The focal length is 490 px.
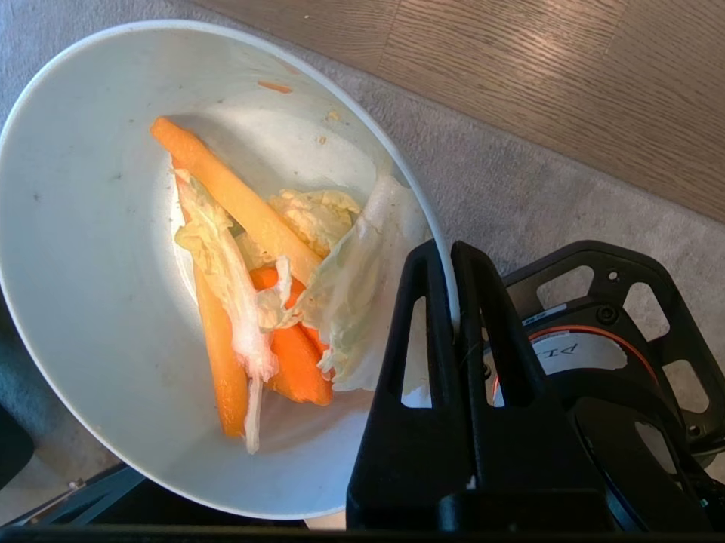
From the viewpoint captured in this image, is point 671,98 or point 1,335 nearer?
point 671,98

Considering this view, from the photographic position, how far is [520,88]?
2.323ft

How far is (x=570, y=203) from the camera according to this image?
0.73 meters

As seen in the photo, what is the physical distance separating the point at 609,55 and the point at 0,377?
136.3 centimetres

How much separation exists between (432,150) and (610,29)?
11.98 inches

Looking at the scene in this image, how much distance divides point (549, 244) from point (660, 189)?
0.18 meters

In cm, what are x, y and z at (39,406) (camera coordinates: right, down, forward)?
(-71.1, 30.1, 114.2)

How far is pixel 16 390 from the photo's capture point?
114.7 centimetres

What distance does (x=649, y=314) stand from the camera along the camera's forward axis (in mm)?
718

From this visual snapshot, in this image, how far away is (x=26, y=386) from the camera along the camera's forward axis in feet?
3.72

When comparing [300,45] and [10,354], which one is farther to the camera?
[10,354]

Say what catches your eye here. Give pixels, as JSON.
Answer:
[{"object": "scraps", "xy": [257, 302]}, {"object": "dish", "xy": [97, 249]}]

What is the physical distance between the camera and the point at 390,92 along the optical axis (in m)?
0.75

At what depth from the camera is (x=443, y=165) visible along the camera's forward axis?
763 mm

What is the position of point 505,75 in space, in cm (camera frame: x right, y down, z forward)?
(21.5, -29.4, 70.8)

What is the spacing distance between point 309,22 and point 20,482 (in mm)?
1238

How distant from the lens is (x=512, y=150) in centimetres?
73.3
